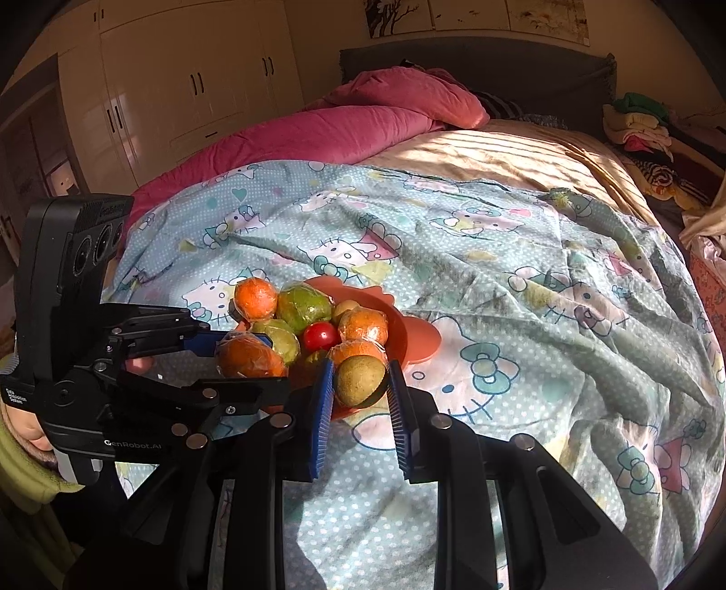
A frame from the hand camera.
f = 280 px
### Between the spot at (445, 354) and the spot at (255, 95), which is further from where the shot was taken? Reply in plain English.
My answer is the spot at (255, 95).

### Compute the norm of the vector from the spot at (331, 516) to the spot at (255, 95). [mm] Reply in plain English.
Around 2901 mm, point to point.

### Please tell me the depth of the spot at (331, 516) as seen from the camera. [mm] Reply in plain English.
Approximately 125 mm.

